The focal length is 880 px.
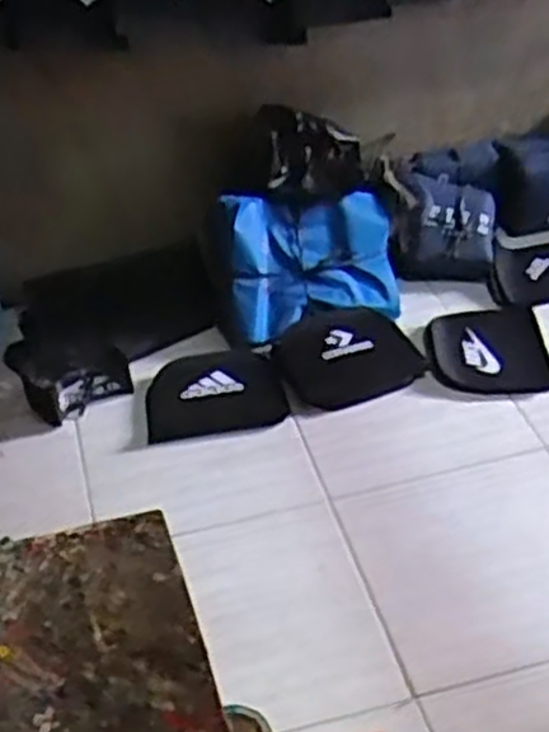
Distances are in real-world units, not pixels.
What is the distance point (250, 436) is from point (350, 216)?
51.2cm

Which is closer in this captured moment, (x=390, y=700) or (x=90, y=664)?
(x=90, y=664)

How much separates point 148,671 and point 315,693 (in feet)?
2.375

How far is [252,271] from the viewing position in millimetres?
1759

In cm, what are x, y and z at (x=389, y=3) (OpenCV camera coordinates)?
(20.5, -64.2, 170.1)

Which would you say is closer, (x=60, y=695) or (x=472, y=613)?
(x=60, y=695)

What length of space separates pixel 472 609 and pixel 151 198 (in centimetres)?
104.1

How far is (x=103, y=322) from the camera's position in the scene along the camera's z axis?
198.0 cm

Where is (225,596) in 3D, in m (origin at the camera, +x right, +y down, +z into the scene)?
(-0.072, 0.341, 1.268)

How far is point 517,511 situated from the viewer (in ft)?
4.608

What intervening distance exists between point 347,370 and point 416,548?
1.385 ft

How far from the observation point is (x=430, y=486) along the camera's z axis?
1.465 metres

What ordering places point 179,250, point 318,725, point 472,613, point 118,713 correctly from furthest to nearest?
point 179,250, point 472,613, point 318,725, point 118,713

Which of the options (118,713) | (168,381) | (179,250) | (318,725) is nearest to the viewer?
(118,713)

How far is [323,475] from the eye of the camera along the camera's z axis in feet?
4.916

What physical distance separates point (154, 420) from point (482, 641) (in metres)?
0.721

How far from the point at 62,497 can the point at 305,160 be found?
795 mm

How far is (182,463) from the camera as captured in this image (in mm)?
1542

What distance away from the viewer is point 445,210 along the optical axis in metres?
1.875

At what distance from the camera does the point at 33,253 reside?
1.860 meters

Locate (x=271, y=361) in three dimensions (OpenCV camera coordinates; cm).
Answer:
(-0.7, -0.4, 171.4)

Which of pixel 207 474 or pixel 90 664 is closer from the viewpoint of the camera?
pixel 90 664

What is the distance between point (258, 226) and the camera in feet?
5.787
